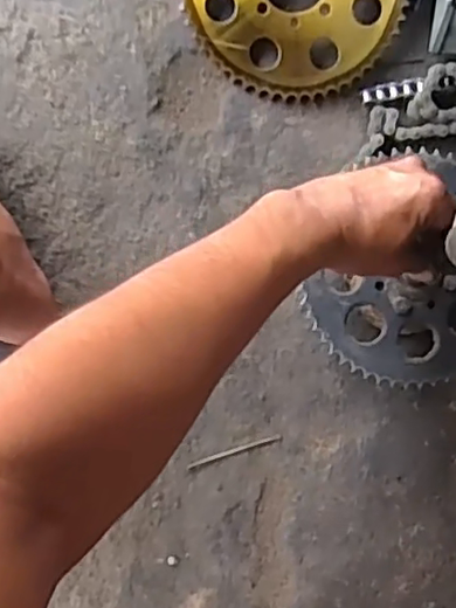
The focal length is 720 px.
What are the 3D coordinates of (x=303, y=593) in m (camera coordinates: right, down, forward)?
(0.072, 0.277, 0.657)

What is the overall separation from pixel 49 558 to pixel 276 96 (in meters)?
0.522

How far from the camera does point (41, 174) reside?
0.681 meters

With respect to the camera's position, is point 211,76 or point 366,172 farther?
point 211,76

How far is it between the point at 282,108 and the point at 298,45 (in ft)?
0.188

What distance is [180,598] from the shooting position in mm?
654

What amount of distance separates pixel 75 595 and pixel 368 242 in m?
0.420

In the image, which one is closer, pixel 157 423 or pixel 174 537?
pixel 157 423

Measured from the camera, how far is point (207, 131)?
2.286 ft

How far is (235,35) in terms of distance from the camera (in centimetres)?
69.5

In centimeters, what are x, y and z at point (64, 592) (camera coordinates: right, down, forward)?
(-14.7, 26.3, 64.8)

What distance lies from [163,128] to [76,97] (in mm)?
79

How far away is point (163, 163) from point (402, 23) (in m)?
0.255

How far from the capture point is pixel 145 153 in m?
0.692

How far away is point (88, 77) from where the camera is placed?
69.1 centimetres

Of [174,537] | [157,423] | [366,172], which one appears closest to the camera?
[157,423]

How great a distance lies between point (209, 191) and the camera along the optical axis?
690mm

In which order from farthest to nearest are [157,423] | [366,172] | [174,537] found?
[174,537]
[366,172]
[157,423]

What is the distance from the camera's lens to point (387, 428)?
67.0 cm

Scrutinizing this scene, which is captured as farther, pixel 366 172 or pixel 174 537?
pixel 174 537

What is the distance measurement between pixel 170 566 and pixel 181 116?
41.8 cm

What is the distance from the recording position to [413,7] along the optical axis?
2.251 feet

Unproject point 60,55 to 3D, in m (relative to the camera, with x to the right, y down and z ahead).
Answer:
(-0.146, -0.218, 0.692)
